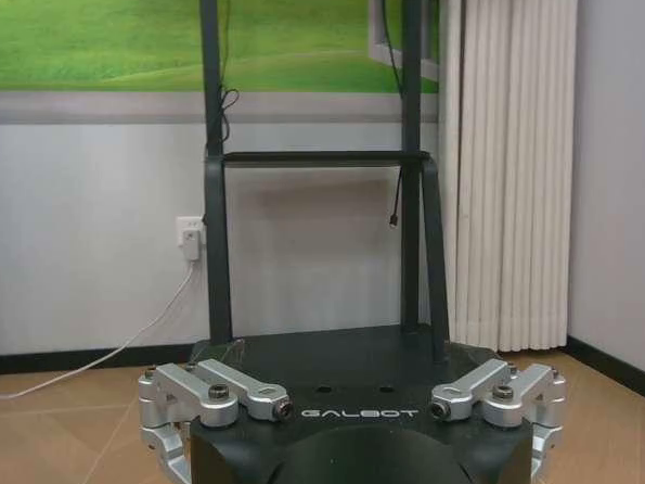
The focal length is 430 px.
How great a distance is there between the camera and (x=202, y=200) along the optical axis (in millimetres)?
1207

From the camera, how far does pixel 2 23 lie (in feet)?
3.57

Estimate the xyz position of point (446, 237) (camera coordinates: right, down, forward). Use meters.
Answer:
(0.343, -0.013, 1.179)

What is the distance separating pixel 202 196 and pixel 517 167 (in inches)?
34.81

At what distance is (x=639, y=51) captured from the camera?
3.326 feet

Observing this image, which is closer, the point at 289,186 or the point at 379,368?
the point at 379,368

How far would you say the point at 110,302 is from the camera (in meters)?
1.21

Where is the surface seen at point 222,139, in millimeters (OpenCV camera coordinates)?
(-250, -257, 1070)

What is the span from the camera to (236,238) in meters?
1.23

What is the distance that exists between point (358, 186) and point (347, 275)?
0.886ft

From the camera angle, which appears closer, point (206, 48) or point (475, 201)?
point (206, 48)

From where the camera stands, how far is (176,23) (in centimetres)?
114.3

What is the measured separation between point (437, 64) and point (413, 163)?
36.4cm

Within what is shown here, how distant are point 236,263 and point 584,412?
37.70 inches

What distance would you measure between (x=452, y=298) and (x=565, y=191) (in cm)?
44.1

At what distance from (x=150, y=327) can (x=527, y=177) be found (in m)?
1.16

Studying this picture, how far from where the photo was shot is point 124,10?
3.682 ft

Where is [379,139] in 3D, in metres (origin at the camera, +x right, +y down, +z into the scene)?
(0.169, -0.302, 1.259)

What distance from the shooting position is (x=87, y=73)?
3.701ft

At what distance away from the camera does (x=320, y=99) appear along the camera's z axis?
1220mm
